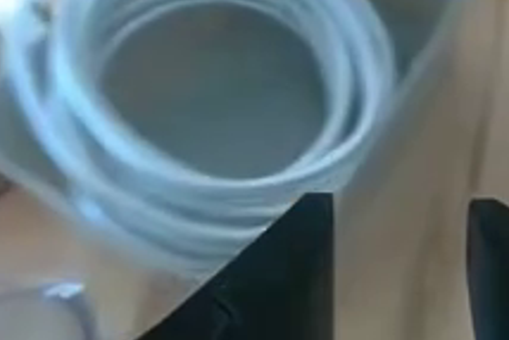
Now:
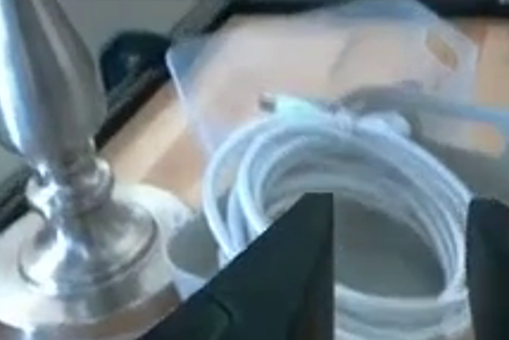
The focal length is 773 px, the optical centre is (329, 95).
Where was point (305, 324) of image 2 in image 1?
on the gripper
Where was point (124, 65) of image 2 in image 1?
out of view
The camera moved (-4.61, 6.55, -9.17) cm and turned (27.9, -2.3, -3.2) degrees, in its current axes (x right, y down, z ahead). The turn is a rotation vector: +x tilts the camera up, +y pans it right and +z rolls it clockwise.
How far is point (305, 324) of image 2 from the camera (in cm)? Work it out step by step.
Match in image 1: it moves with the camera, so can't triangulate
Depth by eye ≈ 7.7 cm
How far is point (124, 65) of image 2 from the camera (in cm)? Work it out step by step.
Match in image 1: out of view, so can't triangulate
Depth by eye ≈ 64.4 cm
